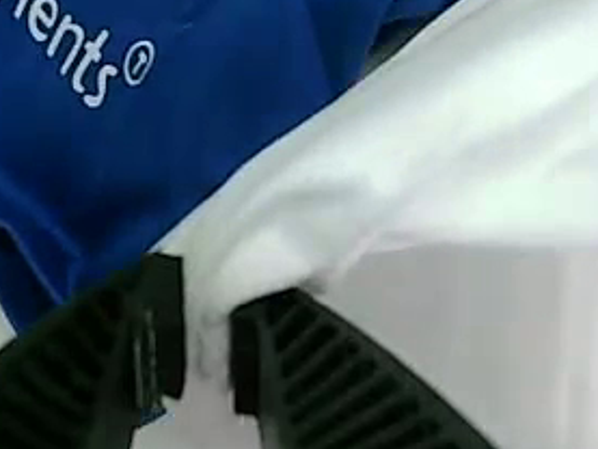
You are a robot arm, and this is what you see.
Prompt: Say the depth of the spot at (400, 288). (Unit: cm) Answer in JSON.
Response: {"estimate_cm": 26.0}

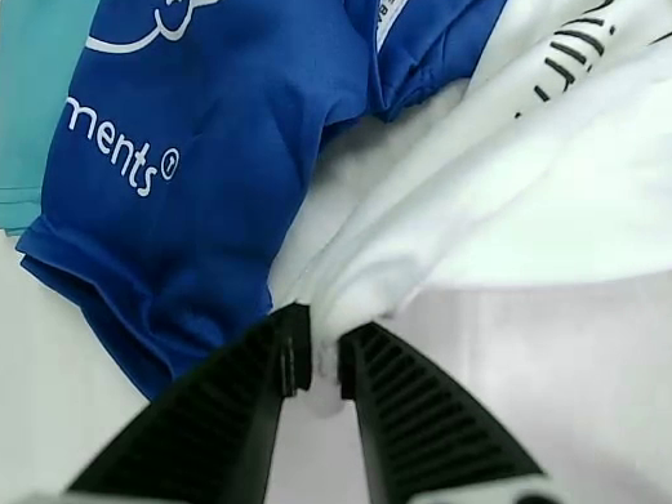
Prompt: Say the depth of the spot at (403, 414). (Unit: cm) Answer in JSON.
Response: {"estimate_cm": 9.9}

